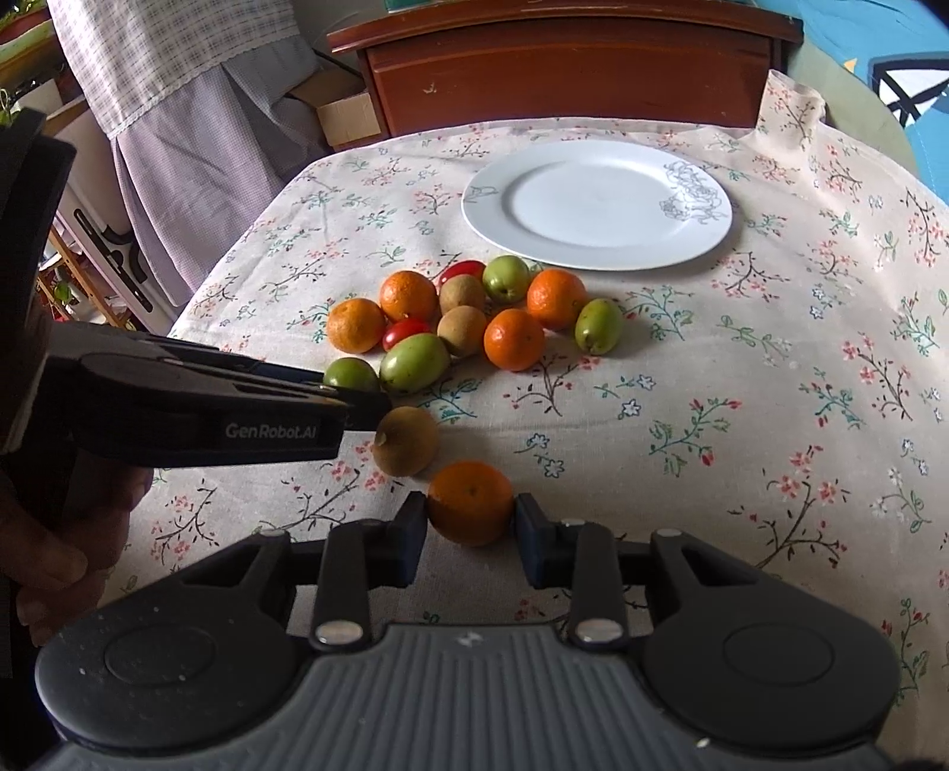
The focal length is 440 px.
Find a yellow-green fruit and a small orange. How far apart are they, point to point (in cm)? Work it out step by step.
Yellow-green fruit: pixel (407, 435), depth ≈ 17.9 cm
Small orange: pixel (469, 507), depth ≈ 13.4 cm
Gap in the image plane ≈ 3.2 cm
Depth gap = 17.9 - 13.4 = 4.5 cm
Straight-line distance = √(gap in the image plane² + depth gap²) = √(3.2² + 4.5²) = 5.5 cm
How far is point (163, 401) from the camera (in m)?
0.09
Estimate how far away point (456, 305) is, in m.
0.23
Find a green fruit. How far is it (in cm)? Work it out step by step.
Position in the image: (420, 360)
Edges: (381, 381), (445, 347)
Apparent size = √((445 - 381)² + (381 - 347)²) = 72 px
Physical size ≈ 3.5 cm
Distance from the camera = focal length × physical size / apparent size = 440 × 3.5 / 72 = 21.4 cm
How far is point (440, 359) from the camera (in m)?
0.21
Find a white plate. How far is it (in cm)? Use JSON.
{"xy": [594, 204], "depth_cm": 29.9}
